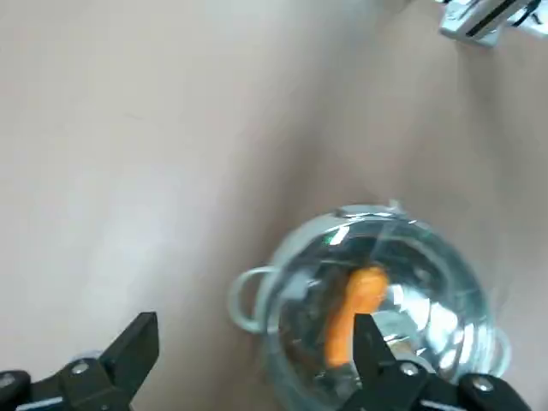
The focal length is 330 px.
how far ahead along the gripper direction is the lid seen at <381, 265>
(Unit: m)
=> 0.242
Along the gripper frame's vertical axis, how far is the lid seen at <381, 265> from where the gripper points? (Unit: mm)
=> 46 down
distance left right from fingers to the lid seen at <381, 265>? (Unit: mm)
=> 132 to the right
